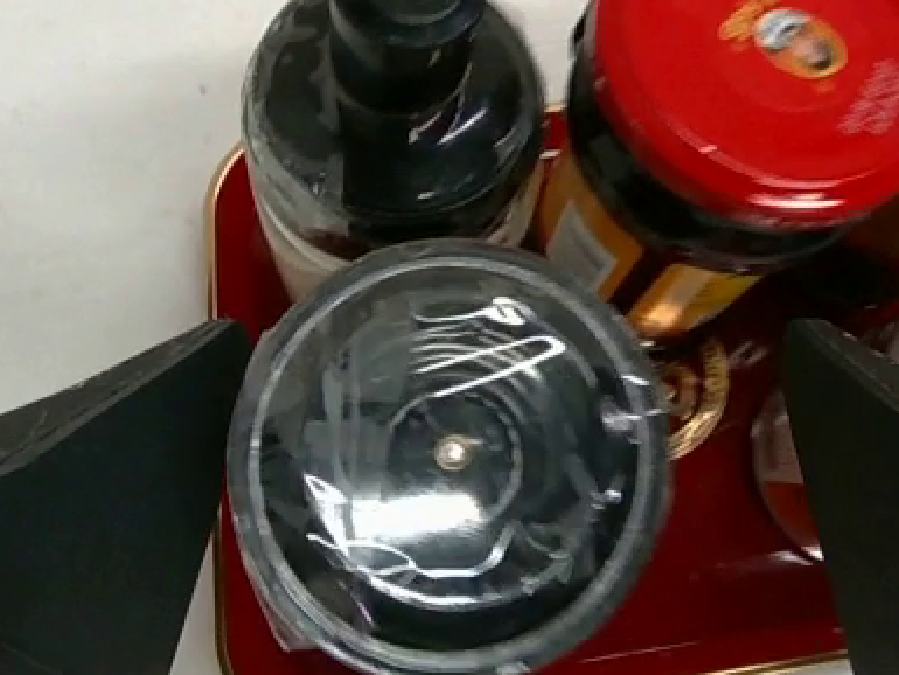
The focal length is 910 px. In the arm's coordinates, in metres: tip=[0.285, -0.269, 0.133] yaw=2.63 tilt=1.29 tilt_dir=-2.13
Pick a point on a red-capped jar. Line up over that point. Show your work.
Red-capped jar: at (762, 87)
Where the gripper would land: (511, 343)
Gap right in the picture ≈ 0.039 m
Gap up in the picture ≈ 0.041 m
Picture right, in the arm's axes = (cos(yaw), sin(yaw)) = (cos(2.63), sin(2.63)) = (-0.872, 0.490)
Picture up, in the arm's axes = (-sin(yaw), cos(yaw)) = (-0.490, -0.872)
Move = gap right × picture right + gap up × picture up = 0.039 × (-0.872, 0.490) + 0.041 × (-0.490, -0.872) = (-0.054, -0.017) m
New position = tip + move = (0.285, -0.269) + (-0.054, -0.017) = (0.231, -0.286) m
Length of the move = √((-0.054)² + (-0.017)²) = 0.057 m
Lined up already (within 0.02 m)? 0.057 ≥ 0.02, so no
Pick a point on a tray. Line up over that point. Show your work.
Tray: at (680, 636)
Where the gripper would land: (511, 343)
Gap right in the picture ≈ 0.065 m
Gap up in the picture ≈ -0.045 m
Picture right, in the arm's axes = (cos(yaw), sin(yaw)) = (cos(2.63), sin(2.63)) = (-0.872, 0.490)
Picture up, in the arm's axes = (-sin(yaw), cos(yaw)) = (-0.490, -0.872)
Move = gap right × picture right + gap up × picture up = 0.065 × (-0.872, 0.490) + (-0.045) × (-0.490, -0.872) = (-0.035, 0.071) m
New position = tip + move = (0.285, -0.269) + (-0.035, 0.071) = (0.250, -0.198) m
Length of the move = √((-0.035)² + 0.071²) = 0.079 m
Lined up already (within 0.02 m)? 0.079 ≥ 0.02, so no
